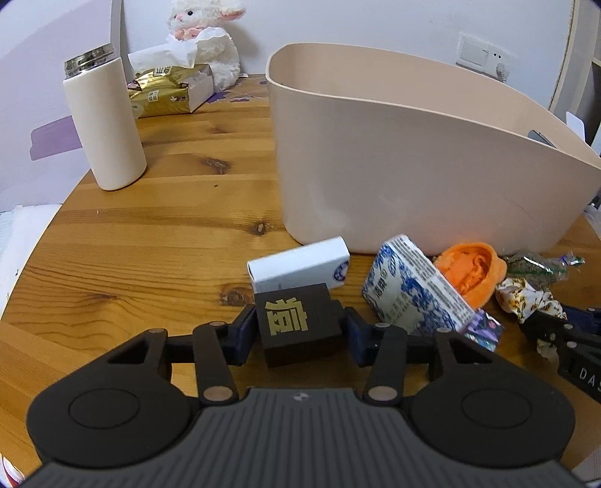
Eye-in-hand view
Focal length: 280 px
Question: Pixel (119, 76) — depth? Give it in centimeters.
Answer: 18.3cm.

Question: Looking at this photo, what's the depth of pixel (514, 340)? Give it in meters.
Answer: 0.151m.

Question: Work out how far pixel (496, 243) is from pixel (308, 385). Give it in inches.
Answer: 6.6in.

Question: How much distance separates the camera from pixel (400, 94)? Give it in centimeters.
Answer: 27.3cm.

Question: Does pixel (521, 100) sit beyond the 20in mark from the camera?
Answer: No.

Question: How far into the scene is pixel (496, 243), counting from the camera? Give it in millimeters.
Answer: 176mm.

